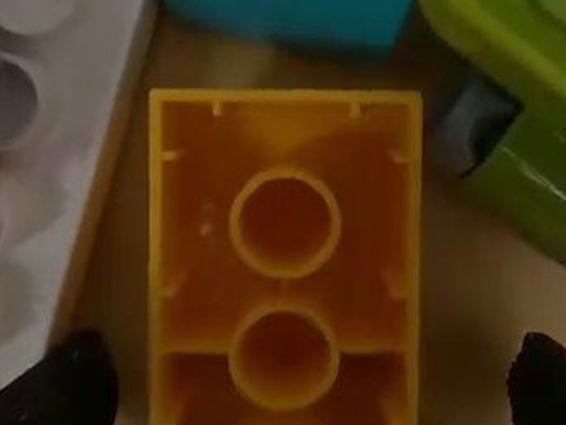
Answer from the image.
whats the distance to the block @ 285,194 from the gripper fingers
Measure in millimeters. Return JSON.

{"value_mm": 33}

